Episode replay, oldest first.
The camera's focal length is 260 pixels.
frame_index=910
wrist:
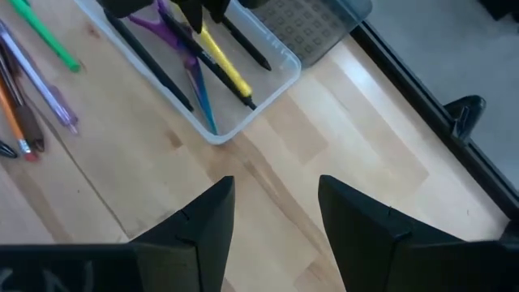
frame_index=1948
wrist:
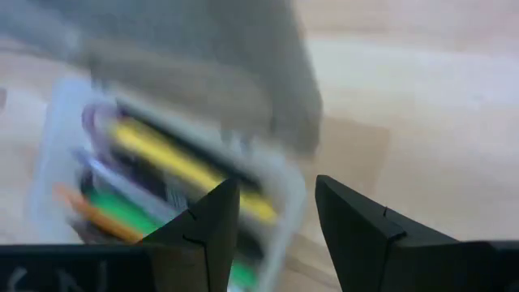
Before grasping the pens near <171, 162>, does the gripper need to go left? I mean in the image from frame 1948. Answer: yes
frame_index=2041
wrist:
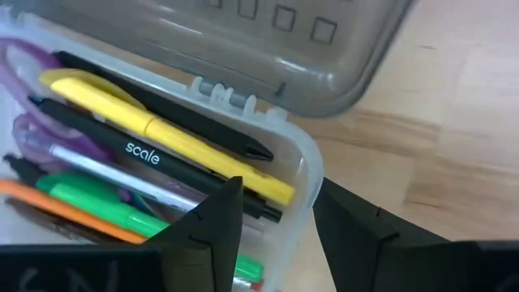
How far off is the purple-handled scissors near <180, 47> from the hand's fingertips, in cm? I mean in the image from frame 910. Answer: About 23cm.
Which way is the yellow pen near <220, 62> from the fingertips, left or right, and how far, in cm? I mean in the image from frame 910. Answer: Best guess: 5cm to the left.
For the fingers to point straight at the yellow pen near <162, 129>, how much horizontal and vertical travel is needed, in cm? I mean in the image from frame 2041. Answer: You'd go 5cm to the left and 2cm up.
